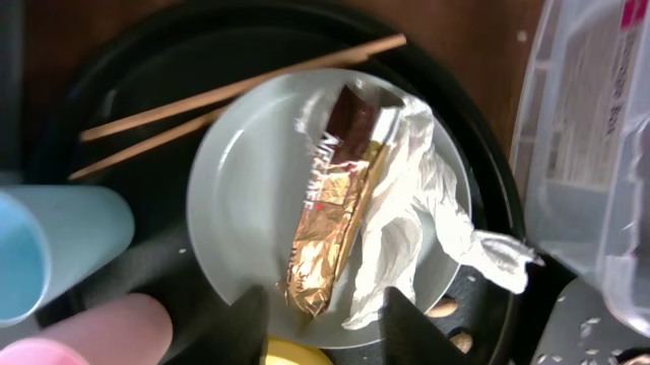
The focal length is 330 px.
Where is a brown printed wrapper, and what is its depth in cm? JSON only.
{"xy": [350, 156], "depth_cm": 18.4}
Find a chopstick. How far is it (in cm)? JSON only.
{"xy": [355, 55], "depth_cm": 20.6}
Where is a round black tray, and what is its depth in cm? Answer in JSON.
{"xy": [208, 44], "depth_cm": 23.7}
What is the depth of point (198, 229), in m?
0.23
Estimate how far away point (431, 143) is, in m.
0.21
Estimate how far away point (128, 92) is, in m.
0.25
